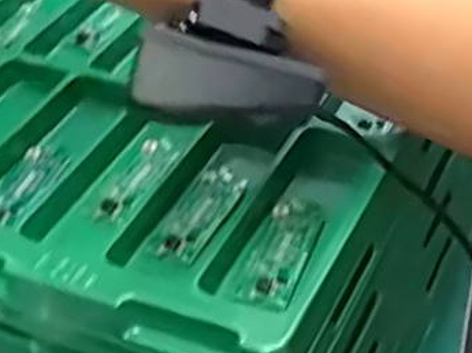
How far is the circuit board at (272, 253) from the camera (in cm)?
36.6
